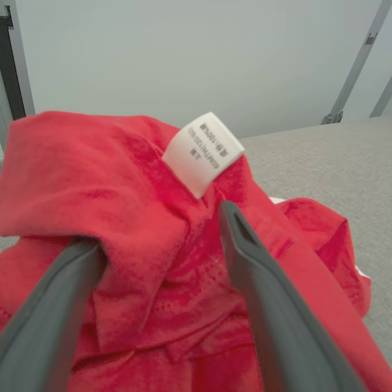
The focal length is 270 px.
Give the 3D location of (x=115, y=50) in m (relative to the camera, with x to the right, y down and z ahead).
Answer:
(-0.156, -0.279, 0.490)

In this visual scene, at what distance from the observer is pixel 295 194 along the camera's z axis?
308mm

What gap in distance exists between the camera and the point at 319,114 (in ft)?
3.378

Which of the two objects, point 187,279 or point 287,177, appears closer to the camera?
point 187,279

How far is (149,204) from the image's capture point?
103 mm

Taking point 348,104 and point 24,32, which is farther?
point 348,104

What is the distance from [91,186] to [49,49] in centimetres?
47.5

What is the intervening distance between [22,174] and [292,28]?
2.605ft

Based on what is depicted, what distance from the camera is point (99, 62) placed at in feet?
1.600

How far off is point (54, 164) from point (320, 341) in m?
0.095

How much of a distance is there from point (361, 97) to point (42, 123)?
1.104m

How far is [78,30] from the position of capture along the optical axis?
43.3cm

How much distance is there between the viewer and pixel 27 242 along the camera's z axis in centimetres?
9.3

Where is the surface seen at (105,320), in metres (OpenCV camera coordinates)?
(-0.032, 0.044, 0.090)

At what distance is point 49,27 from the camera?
0.407 m

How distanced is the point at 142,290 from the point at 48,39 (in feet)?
1.636

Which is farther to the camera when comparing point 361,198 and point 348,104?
point 348,104

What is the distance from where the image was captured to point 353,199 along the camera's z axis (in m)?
0.314

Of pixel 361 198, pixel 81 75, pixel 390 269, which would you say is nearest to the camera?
pixel 390 269

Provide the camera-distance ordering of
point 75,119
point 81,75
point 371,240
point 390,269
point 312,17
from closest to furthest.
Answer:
point 75,119
point 390,269
point 371,240
point 81,75
point 312,17

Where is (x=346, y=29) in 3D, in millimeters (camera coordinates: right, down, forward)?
(443, -493, 807)

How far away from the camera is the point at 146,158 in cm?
10.8

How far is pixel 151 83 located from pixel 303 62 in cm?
48.8
